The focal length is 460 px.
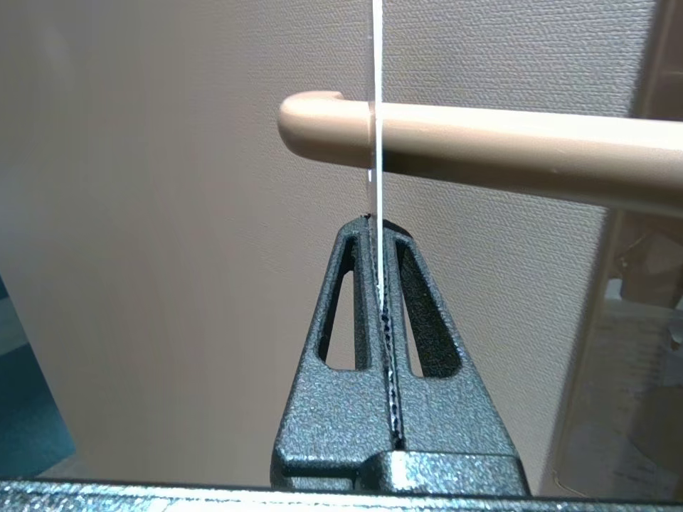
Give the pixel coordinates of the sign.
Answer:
(376,193)

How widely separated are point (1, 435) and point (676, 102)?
1.656 meters

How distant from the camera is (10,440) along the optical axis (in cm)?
125.3

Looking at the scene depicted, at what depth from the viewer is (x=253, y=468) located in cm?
40.9

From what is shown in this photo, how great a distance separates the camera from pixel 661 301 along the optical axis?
0.457 ft

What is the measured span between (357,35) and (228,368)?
0.893 feet

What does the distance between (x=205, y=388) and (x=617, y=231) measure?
1.179 feet

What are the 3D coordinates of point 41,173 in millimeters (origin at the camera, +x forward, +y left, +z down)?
(459, 307, -85)

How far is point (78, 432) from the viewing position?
84.4 cm

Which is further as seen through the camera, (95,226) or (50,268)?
(50,268)

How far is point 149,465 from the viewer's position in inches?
24.18

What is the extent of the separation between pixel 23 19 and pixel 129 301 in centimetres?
25.4

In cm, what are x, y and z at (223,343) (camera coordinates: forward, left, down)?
(35.5, 9.2, 6.8)

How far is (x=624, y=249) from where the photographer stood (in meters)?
0.141

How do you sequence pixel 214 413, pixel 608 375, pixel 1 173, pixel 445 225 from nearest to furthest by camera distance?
pixel 608 375 → pixel 445 225 → pixel 214 413 → pixel 1 173

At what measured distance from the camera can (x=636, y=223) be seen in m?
0.136

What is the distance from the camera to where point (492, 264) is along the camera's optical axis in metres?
0.187

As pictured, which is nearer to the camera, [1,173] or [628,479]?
[628,479]
